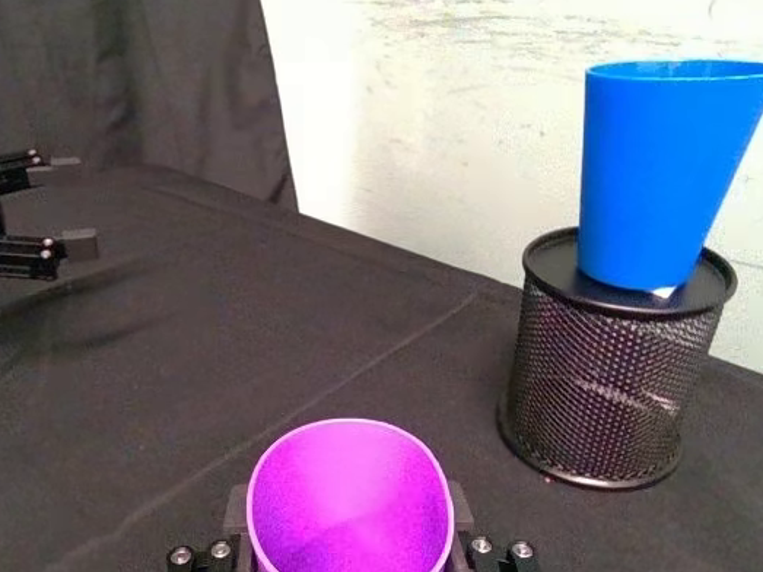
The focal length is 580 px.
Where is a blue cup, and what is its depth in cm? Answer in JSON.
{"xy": [670, 126], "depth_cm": 19.6}
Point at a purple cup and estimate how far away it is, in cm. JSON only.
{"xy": [349, 498], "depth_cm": 17.1}
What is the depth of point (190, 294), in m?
0.468
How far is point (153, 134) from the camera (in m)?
0.840
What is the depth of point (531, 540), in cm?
24.6
